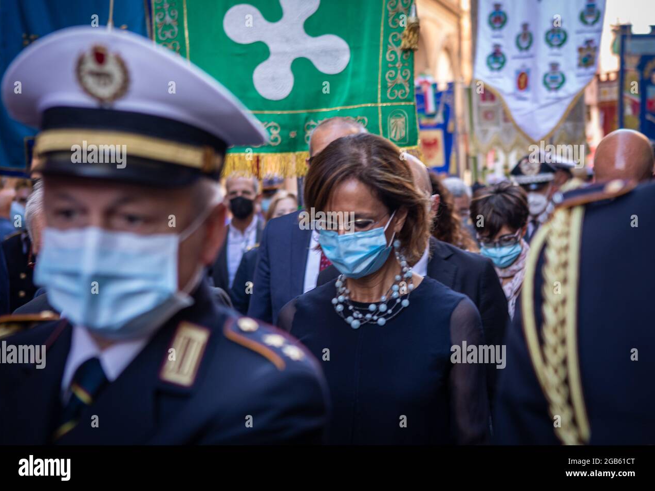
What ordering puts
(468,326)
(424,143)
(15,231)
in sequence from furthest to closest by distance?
(424,143), (15,231), (468,326)

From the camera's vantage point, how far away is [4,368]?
1.93m

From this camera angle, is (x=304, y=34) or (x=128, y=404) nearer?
(x=128, y=404)

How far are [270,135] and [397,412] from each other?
282cm

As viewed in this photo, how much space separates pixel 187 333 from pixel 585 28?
22.6 ft

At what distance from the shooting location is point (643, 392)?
163cm

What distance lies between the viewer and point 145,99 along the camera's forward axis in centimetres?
173

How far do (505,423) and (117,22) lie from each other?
4.24 meters

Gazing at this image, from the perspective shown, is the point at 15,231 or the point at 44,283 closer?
the point at 44,283

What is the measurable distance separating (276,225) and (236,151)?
975 millimetres

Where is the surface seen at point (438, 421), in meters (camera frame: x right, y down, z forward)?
(0.40, 0.64, 2.84)

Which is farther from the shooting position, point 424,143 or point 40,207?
point 424,143

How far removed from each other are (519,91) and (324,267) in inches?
183

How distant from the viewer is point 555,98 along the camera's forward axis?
7932 mm

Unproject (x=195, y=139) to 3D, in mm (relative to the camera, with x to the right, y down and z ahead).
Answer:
(-300, -241, 1786)

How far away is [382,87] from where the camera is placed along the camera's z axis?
520 cm

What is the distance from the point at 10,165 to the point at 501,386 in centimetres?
389

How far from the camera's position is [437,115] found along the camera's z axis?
15.8 meters

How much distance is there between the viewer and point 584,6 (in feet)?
25.2

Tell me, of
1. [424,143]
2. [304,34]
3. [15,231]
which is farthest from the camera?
[424,143]

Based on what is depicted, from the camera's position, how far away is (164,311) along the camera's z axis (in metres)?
1.75

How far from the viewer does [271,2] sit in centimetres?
513

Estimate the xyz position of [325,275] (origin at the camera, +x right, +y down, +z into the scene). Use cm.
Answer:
(-1, 14, 379)
